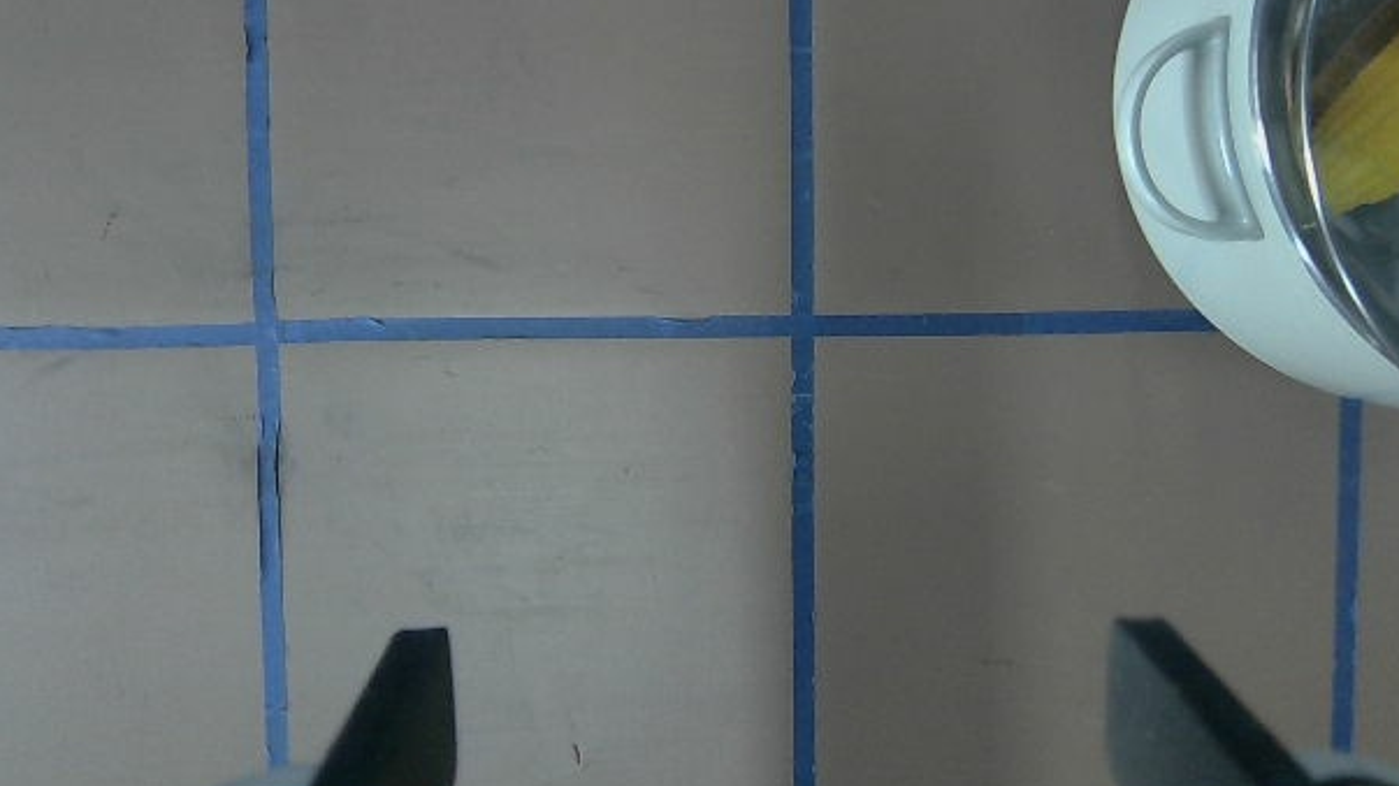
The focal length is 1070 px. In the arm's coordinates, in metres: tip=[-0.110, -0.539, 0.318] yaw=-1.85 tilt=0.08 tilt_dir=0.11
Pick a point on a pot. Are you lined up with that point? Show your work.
Pot: at (1272, 38)
Spot straight below the gripper: (740, 373)
Gap right in the image ~ 0.163 m
Gap up in the image ~ 0.120 m
Image right, in the arm's axes = (cos(yaw), sin(yaw)) = (cos(-1.85), sin(-1.85)) = (-0.276, -0.961)
Image up, in the arm's axes = (-sin(yaw), cos(yaw)) = (0.961, -0.276)
Move = gap right * image right + gap up * image up = 0.163 * (-0.276, -0.961) + 0.120 * (0.961, -0.276) = (0.070, -0.190) m
Target = tip + move = (-0.110, -0.539) + (0.070, -0.190) = (-0.040, -0.729) m
Distance to move = sqrt(0.070**2 + (-0.190)**2) = 0.202 m
Lined up (within 0.02 m)? 0.202 >= 0.02, so no
